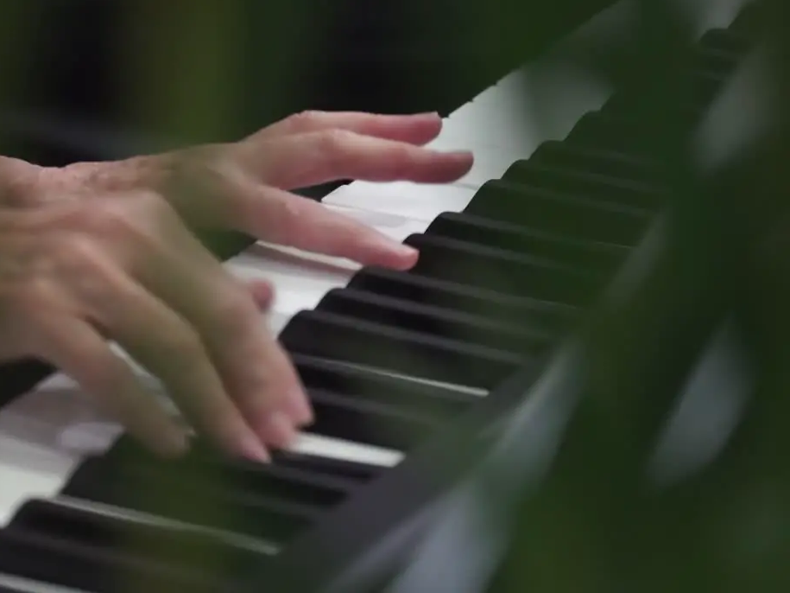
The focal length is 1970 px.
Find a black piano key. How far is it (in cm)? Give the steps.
Position in the image: (208, 491)
Opposite edges: (72, 475), (336, 504)
Size in pixels = √((336 − 72)² + (504 − 475)²) = 266 px
Real size ≈ 8.5 cm
Depth = focal length × real size ÷ size in pixels = 1970 × 8.5 ÷ 266 = 63.0 cm
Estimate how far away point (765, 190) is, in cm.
42.3
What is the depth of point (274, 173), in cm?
87.0
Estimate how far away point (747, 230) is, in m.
0.41
